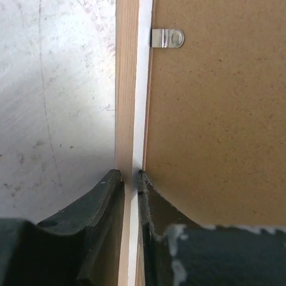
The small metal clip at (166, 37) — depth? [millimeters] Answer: approximately 130 mm
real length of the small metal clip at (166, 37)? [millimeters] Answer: approximately 17 mm
